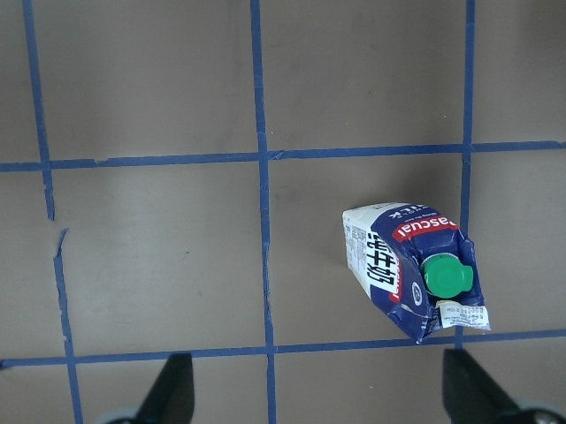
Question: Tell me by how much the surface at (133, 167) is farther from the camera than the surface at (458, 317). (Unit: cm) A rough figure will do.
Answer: 17 centimeters

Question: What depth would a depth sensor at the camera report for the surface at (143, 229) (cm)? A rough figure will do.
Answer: 48 centimeters

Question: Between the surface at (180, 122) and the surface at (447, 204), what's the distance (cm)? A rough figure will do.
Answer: 33 centimeters

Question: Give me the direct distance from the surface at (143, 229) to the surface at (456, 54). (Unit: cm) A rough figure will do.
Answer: 41 centimeters

